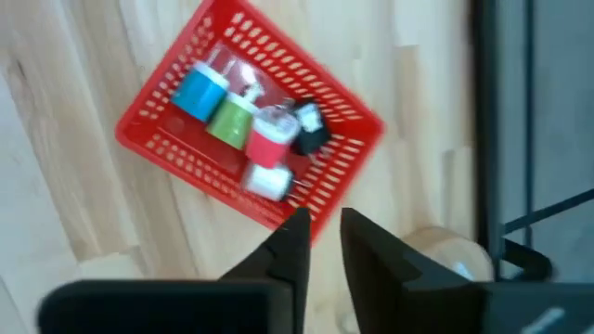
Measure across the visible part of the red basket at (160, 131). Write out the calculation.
True size ≈ 15.1 cm
Edge pixels: (163, 59), (351, 180)
Size in pixels = √((351 − 163)² + (180 − 59)²) = 224 px
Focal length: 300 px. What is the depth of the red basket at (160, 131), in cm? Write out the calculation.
Distance from the camera = focal length × true size ÷ size in pixels = 300 × 15.1 ÷ 224 = 20.2 cm
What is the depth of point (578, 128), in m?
1.59
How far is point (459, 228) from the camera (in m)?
0.36
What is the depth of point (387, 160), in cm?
30.7
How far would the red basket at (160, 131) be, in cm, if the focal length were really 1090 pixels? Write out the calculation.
Distance from the camera = focal length × true size ÷ size in pixels = 1090 × 15.1 ÷ 224 = 73.5 cm
